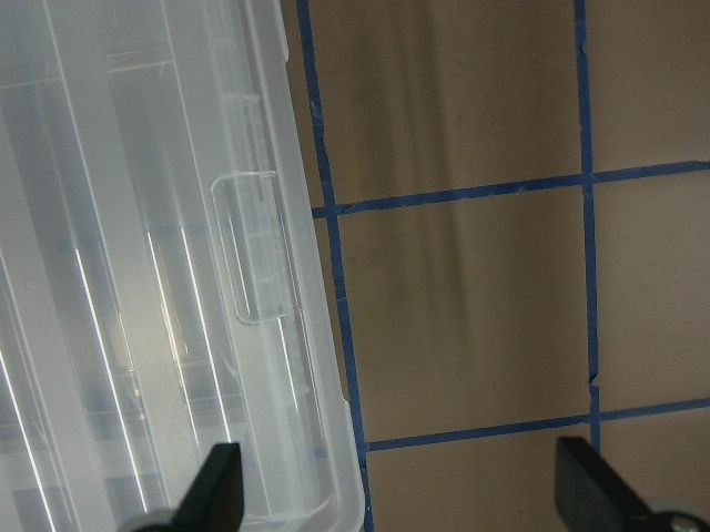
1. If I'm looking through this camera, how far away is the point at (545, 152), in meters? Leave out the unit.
0.469
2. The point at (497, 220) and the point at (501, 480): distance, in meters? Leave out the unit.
0.270
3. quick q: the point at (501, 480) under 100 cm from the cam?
yep
